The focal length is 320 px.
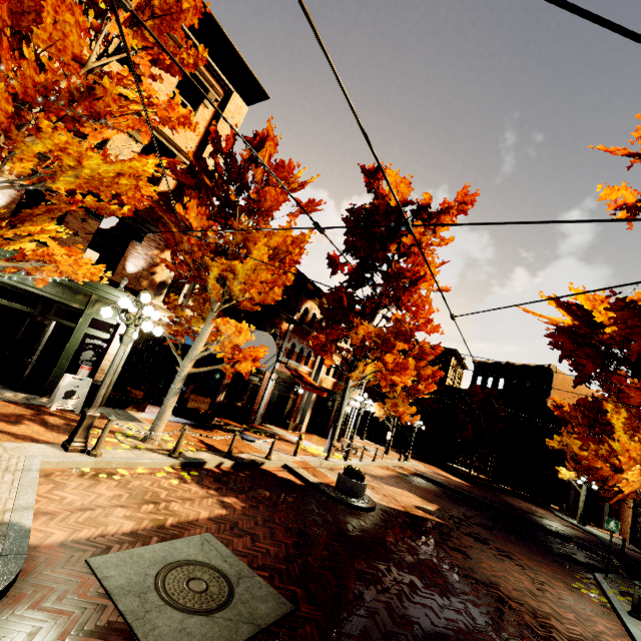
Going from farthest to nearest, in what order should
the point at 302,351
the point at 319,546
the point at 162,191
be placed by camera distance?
the point at 302,351
the point at 162,191
the point at 319,546

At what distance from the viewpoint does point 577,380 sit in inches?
514

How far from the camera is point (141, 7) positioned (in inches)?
270

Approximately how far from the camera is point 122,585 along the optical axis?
3.92 m

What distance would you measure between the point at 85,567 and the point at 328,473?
9816 mm

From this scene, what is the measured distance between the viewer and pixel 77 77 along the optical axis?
5438 mm

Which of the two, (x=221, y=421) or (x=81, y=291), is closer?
(x=81, y=291)

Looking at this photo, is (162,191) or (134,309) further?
(162,191)

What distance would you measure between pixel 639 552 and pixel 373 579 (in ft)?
85.9

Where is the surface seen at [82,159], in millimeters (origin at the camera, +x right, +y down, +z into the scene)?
(-4172, -2819, 5621)

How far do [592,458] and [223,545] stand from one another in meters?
11.6

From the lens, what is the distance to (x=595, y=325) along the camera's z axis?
1162 centimetres

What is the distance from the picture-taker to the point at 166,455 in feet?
28.0

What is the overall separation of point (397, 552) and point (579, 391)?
140ft

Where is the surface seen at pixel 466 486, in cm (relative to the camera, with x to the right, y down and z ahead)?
(1128, 1283, 2481)

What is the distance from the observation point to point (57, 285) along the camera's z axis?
9516 millimetres

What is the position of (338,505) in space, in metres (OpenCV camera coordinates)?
(0.53, 5.63, 9.77)

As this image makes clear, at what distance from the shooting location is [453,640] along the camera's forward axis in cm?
510

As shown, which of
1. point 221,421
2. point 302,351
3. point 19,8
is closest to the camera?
point 19,8

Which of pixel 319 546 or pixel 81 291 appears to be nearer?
pixel 319 546

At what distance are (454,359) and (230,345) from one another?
44854 mm

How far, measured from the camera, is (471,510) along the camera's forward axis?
1609 cm

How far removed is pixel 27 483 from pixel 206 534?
296 cm
